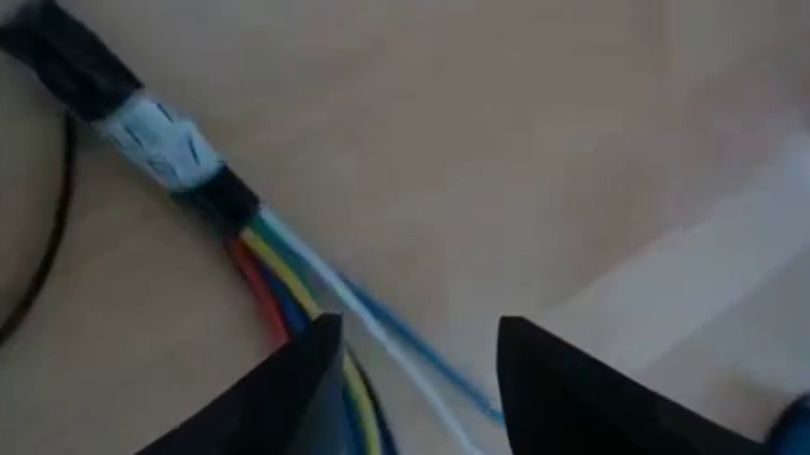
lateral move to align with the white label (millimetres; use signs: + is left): +44
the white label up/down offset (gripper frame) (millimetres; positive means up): +34
